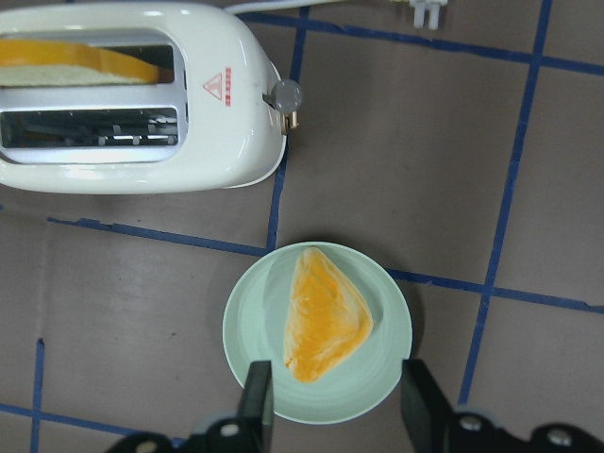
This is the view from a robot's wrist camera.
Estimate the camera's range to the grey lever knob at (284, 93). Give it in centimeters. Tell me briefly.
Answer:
Approximately 31.7 centimeters.
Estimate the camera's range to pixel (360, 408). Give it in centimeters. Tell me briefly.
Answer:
Approximately 47.3 centimeters.
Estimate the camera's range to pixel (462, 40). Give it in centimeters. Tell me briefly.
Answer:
Approximately 43.8 centimeters.
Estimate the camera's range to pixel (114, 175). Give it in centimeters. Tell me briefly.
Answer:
Approximately 30.9 centimeters.
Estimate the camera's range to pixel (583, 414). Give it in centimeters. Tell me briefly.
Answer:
Approximately 48.3 centimeters.
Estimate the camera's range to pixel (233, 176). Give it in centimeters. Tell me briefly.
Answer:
Approximately 31.7 centimeters.
